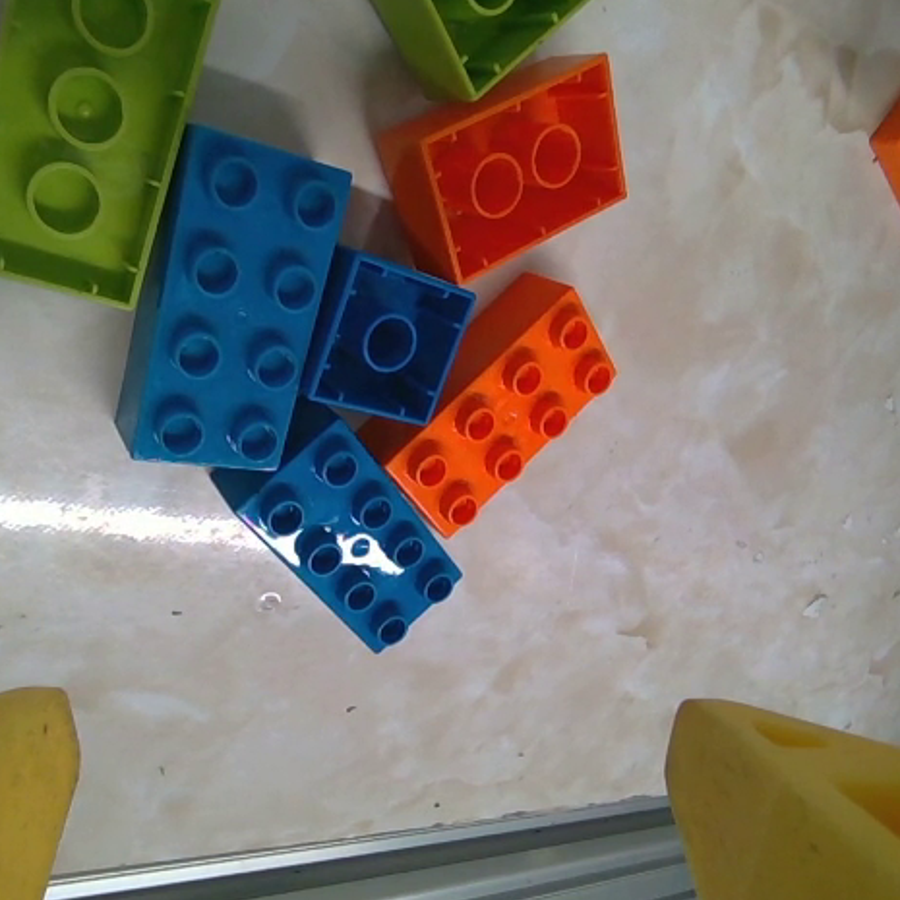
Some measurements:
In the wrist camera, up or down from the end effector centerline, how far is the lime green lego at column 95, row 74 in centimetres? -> Up 7.3cm
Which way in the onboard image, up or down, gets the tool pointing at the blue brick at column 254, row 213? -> Up
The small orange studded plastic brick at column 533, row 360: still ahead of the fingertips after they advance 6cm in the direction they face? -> Yes
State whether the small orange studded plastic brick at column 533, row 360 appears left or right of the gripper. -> Right
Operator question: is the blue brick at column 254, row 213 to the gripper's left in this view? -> Yes
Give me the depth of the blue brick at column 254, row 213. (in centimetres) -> Approx. 14.2cm
